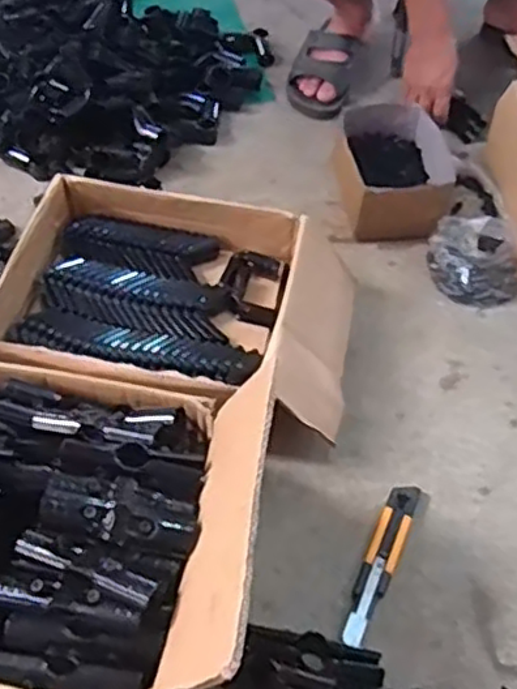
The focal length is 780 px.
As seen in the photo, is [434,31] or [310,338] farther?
[434,31]

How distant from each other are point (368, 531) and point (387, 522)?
0.022 metres

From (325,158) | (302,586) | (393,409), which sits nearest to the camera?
(302,586)

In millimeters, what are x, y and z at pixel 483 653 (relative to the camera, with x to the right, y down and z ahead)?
(219, 299, 812)

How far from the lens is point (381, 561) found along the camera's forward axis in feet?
2.776

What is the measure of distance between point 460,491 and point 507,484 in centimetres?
5.6

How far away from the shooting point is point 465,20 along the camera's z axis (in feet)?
4.650

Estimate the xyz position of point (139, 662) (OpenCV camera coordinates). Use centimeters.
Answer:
(-9.8, 25.6, 65.8)

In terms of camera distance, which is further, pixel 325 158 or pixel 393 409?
pixel 325 158

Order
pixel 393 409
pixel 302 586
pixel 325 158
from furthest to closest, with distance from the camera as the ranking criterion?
pixel 325 158, pixel 393 409, pixel 302 586

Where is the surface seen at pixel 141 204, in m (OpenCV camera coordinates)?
(-0.152, -0.182, 0.997)

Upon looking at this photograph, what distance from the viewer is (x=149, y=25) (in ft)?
4.291

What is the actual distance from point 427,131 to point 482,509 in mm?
578

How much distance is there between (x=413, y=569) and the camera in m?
0.862

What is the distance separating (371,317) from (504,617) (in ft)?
1.246

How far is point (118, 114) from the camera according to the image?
1.169 m

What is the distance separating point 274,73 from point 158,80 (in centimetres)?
22.9

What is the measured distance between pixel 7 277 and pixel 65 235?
15.2 centimetres

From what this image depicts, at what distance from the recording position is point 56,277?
97.6cm

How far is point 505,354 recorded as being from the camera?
3.312ft

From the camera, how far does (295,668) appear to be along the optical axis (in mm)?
746

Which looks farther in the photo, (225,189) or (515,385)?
(225,189)

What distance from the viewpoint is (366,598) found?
2.725 ft
